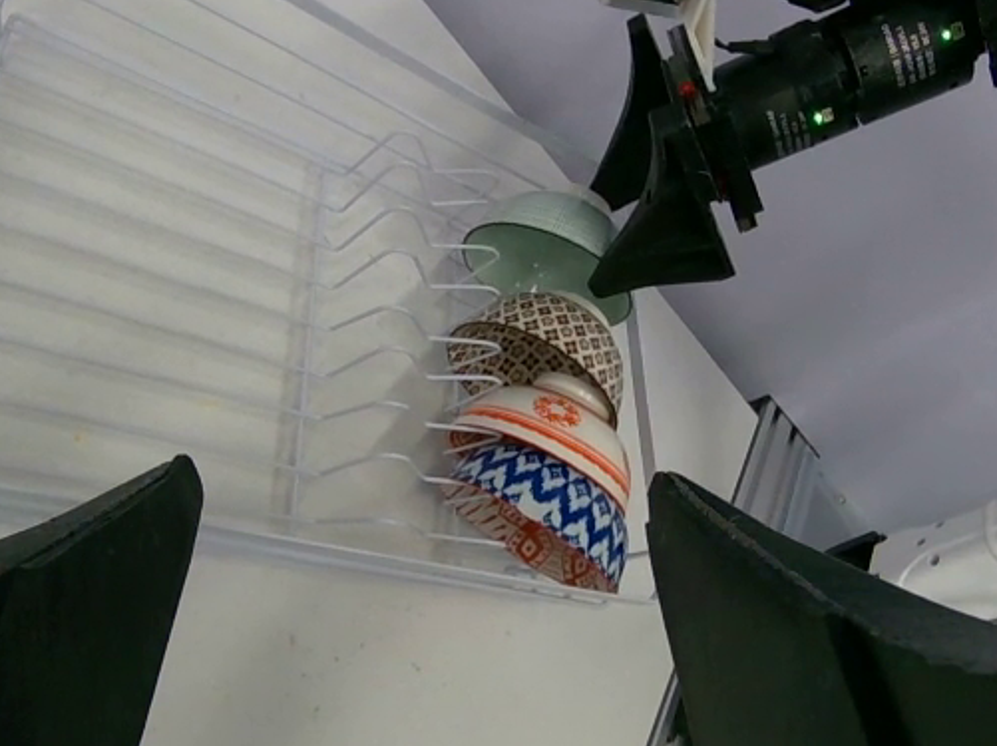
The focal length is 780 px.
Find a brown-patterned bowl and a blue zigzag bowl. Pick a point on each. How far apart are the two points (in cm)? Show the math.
Brown-patterned bowl: pixel (542, 333), depth ≈ 43.3 cm
Blue zigzag bowl: pixel (524, 498), depth ≈ 38.8 cm
Gap across the image ≈ 8.7 cm
Depth gap = 43.3 - 38.8 = 4.5 cm
Straight-line distance = √(gap across the image² + depth gap²) = √(8.7² + 4.5²) = 9.8 cm
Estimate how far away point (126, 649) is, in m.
0.117
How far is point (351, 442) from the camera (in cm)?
48.0
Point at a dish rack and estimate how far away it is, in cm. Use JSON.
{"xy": [166, 209], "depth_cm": 45.8}
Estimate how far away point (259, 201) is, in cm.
50.2
